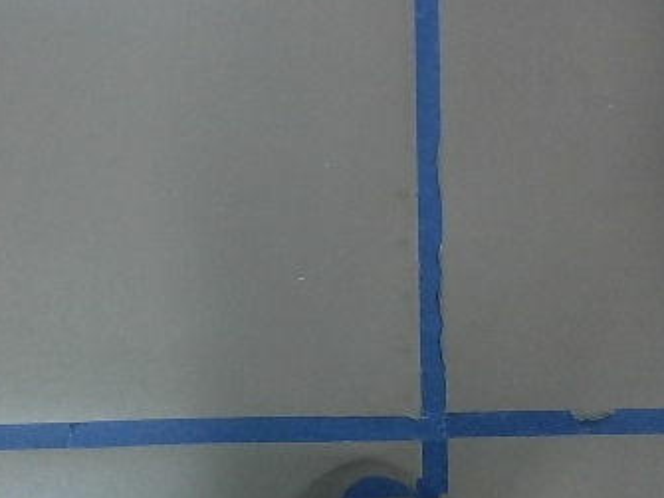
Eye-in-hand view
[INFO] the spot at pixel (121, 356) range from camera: 14.2 in
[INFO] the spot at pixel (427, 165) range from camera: 14.7 in
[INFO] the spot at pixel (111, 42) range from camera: 14.9 in
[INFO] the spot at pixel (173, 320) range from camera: 14.3 in
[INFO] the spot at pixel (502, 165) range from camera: 14.8 in
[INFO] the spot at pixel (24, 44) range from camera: 14.9 in
